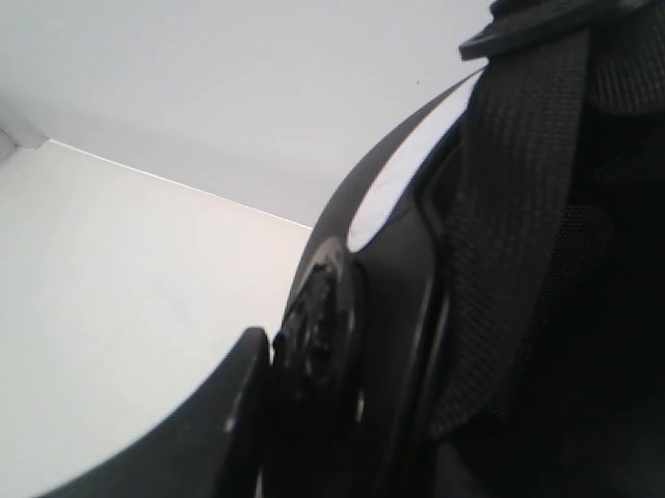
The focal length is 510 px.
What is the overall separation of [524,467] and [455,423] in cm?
1.2

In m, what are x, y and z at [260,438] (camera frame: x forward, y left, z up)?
(0.088, 0.012, -0.036)

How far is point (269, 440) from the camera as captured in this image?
0.307 feet

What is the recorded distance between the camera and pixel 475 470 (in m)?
0.066

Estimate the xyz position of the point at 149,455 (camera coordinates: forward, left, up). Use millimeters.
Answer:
(68, 24, -30)

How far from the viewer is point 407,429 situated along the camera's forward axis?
0.077 meters

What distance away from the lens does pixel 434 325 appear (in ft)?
0.257

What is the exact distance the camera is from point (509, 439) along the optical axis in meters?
0.074

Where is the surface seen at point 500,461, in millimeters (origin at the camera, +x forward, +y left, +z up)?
(68, -22, -31)

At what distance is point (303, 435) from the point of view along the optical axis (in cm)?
8.9

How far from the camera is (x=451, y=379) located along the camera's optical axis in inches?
3.02

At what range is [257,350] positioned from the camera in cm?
10.3

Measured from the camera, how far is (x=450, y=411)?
81mm
